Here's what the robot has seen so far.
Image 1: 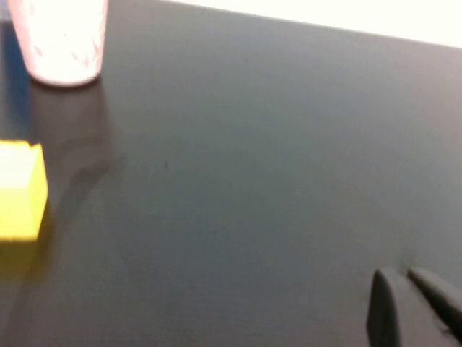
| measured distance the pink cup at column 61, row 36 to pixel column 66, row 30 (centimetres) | 0.6 |
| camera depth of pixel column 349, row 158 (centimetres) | 34.5 |
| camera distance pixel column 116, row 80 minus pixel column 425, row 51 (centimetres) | -17.5 |
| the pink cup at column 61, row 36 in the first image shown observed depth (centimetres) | 33.6 |
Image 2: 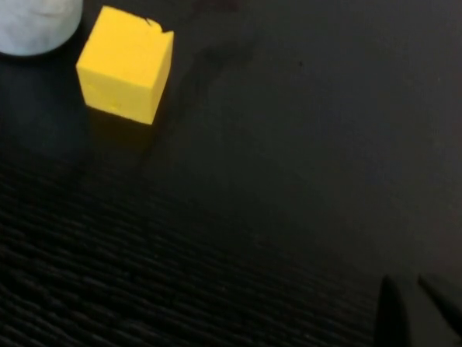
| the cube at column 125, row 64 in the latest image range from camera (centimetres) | 22.0 |
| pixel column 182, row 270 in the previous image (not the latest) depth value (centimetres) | 23.5 |
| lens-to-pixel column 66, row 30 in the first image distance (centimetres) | 33.4 |
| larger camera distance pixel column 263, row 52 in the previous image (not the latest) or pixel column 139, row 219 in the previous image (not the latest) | pixel column 263, row 52 in the previous image (not the latest) |
